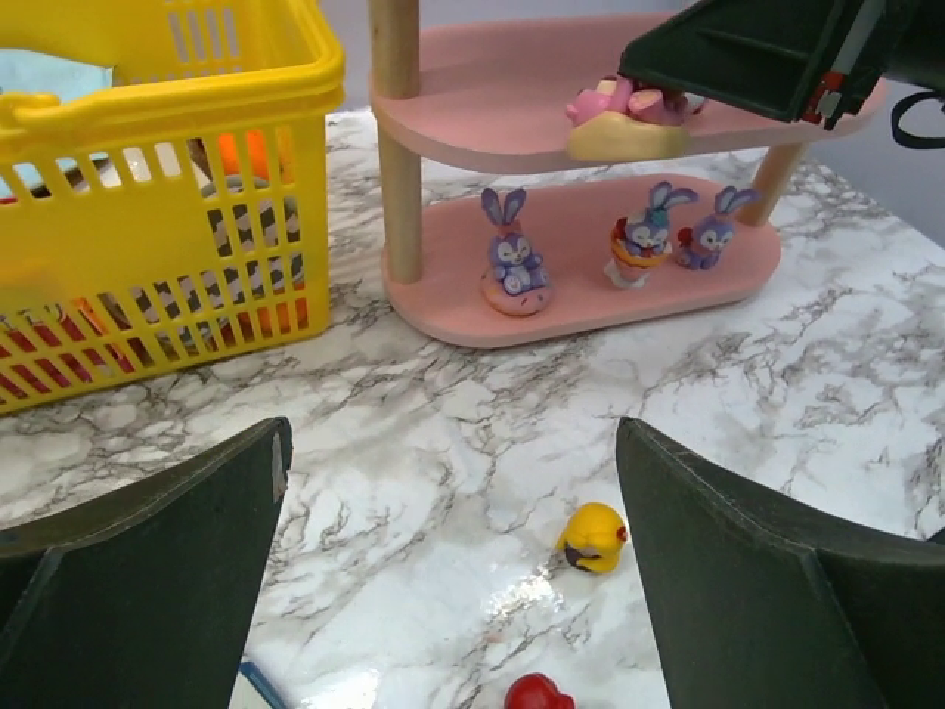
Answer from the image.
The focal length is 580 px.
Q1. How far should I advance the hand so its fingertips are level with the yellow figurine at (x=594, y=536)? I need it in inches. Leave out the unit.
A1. 2.4

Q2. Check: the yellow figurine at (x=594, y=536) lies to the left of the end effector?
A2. Nope

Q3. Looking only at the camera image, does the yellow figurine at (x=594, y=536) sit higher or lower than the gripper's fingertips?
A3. Lower

